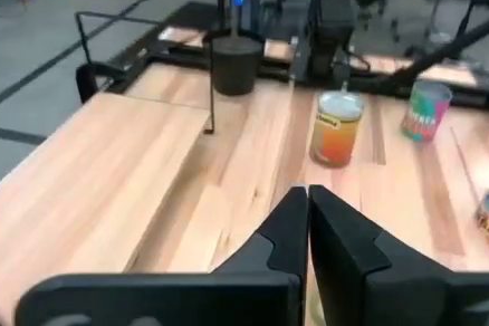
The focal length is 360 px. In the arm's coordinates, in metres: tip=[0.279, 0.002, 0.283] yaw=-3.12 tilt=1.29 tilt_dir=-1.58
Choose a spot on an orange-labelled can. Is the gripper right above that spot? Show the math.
Orange-labelled can: pixel (337, 130)
Spot straight below the gripper: below the image
Offset right in the image ~ 0.103 m
Offset up in the image ~ 0.349 m
Image right, in the arm's axes = (cos(yaw), sin(yaw)) = (cos(-3.12), sin(-3.12)) = (-1.000, -0.022)
Image up, in the arm's axes = (-sin(yaw), cos(yaw)) = (0.022, -1.000)
Move = offset right * image right + offset up * image up = 0.103 * (-1.000, -0.022) + 0.349 * (0.022, -1.000) = (-0.095, -0.351) m
Goal = tip + move = (0.279, 0.002) + (-0.095, -0.351) = (0.184, -0.349) m
Distance to move = sqrt((-0.095)**2 + (-0.351)**2) = 0.364 m
Lined up (within 0.02 m)? 0.364 >= 0.02, so no
